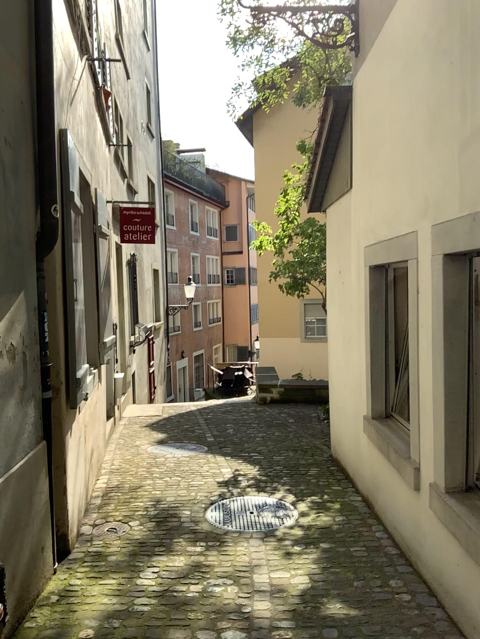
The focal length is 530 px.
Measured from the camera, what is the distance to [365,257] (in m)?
4.03

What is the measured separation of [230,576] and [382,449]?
4.53ft

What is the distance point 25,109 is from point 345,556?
3166 millimetres

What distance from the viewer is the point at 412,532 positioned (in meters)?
3.10

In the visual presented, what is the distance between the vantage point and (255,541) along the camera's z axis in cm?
356

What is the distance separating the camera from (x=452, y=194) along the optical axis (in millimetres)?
2371

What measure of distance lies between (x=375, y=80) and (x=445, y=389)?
2379 mm

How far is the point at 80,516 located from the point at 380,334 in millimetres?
2681

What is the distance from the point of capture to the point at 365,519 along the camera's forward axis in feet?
12.8

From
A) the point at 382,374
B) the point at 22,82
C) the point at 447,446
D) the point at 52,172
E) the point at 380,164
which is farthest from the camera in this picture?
the point at 382,374

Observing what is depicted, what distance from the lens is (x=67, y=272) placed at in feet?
11.2

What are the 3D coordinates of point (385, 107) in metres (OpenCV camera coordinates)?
(0.94, -1.38, 3.49)

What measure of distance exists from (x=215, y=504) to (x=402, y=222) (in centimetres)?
267

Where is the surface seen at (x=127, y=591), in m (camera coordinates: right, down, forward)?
(-0.61, 1.47, 2.85)

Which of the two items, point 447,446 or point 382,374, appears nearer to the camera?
point 447,446

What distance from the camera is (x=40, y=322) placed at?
3129 millimetres

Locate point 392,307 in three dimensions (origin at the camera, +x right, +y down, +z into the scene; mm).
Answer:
(1167, -82, 4109)

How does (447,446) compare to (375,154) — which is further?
(375,154)

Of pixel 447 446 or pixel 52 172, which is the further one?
pixel 52 172

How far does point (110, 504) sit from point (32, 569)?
5.26 feet

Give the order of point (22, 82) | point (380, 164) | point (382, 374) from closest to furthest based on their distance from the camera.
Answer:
point (22, 82)
point (380, 164)
point (382, 374)

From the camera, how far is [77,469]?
12.9ft

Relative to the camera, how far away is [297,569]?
122 inches
